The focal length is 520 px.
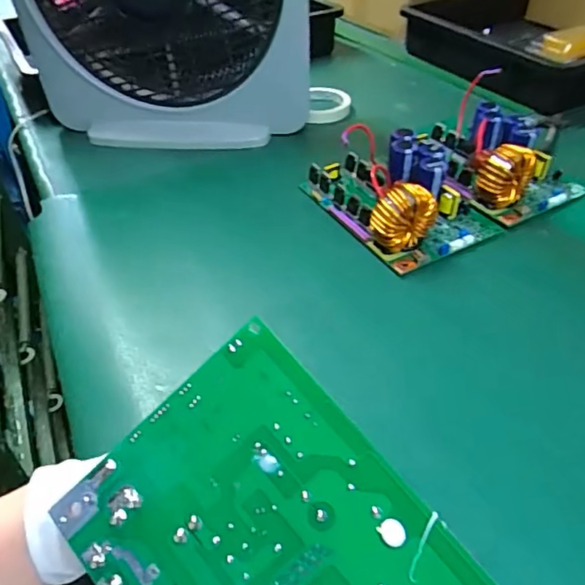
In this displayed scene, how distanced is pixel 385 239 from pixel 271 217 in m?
0.142

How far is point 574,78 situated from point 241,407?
752mm

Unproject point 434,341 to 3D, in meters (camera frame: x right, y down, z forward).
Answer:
(0.125, 0.043, 0.460)

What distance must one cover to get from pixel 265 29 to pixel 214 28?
64mm

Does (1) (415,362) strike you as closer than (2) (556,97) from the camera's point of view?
Yes

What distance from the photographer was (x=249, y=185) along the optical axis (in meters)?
0.634

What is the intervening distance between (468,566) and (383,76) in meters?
0.843

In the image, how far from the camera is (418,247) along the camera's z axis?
0.524 m

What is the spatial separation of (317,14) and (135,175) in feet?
1.562

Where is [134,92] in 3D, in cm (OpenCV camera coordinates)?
(-21.7, -27.5, 71.6)

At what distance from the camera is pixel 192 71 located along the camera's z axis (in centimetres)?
69.4

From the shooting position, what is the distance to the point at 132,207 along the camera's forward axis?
0.610m

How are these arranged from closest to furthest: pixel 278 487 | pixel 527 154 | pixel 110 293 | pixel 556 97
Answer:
pixel 278 487
pixel 110 293
pixel 527 154
pixel 556 97

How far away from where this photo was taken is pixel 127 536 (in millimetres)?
240

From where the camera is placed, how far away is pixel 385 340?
0.463 m

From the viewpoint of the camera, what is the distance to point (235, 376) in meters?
0.244

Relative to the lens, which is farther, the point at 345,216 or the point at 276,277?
the point at 345,216

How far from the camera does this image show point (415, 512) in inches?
8.62

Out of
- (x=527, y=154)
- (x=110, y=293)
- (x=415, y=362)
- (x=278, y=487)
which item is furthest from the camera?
(x=527, y=154)

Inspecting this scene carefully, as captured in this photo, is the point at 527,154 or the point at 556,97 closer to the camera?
the point at 527,154

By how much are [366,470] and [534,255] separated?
38.9 centimetres

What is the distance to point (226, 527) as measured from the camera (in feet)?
0.760

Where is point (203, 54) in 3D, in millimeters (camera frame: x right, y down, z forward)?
(-116, -308, 675)
